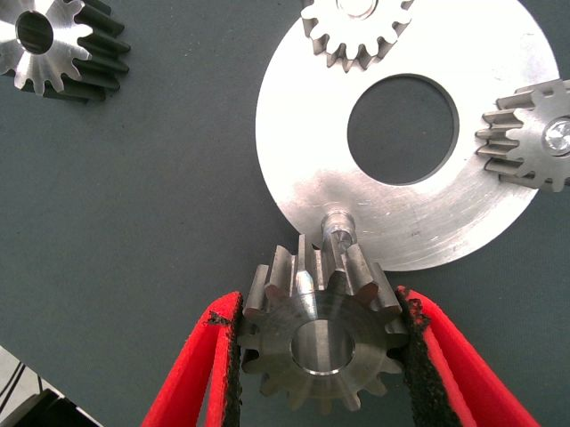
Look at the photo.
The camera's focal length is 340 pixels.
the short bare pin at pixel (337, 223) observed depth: 15.5 cm.
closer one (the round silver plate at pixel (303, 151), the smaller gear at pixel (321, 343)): The smaller gear.
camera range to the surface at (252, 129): 16.9 cm.
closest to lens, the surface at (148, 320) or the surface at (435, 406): The surface at (435, 406).
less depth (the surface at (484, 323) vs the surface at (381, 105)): The surface at (381, 105).
